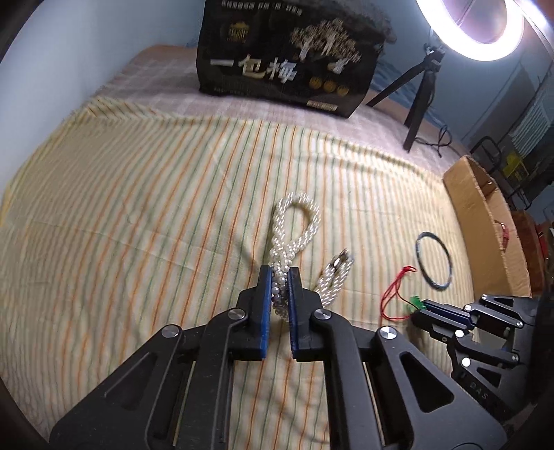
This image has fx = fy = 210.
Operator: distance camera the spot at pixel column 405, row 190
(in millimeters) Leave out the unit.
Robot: 233
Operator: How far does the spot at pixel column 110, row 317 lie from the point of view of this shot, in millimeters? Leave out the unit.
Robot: 99
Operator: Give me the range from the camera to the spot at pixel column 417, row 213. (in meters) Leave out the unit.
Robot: 0.220
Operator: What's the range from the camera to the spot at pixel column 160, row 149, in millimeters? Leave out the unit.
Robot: 173
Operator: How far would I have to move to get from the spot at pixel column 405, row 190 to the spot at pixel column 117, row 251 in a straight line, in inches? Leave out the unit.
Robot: 12.0
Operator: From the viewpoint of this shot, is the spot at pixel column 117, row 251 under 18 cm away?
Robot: yep
